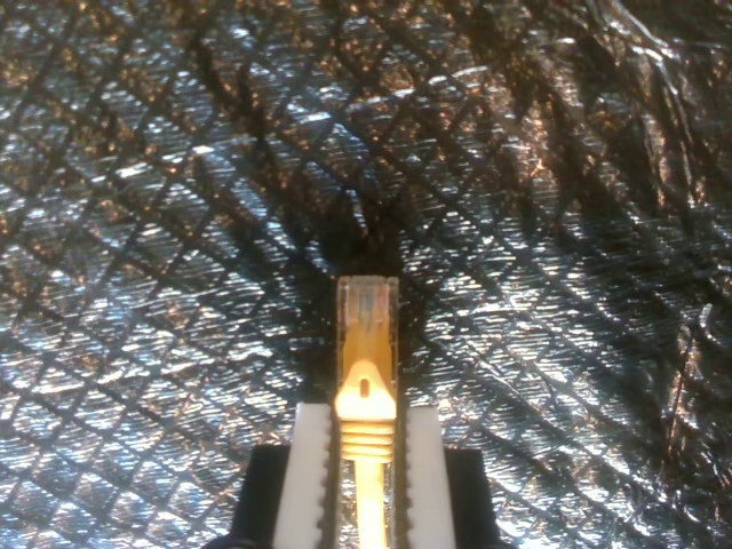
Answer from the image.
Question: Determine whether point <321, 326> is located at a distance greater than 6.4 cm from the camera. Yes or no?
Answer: yes

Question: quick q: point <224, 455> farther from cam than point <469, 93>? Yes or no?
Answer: yes

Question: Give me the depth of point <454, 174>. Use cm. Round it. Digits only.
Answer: 13

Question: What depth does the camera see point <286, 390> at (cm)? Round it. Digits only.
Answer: 14

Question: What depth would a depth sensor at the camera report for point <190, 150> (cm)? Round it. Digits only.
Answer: 13

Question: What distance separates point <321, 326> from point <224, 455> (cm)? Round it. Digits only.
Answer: 4

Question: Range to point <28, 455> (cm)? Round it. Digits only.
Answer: 14

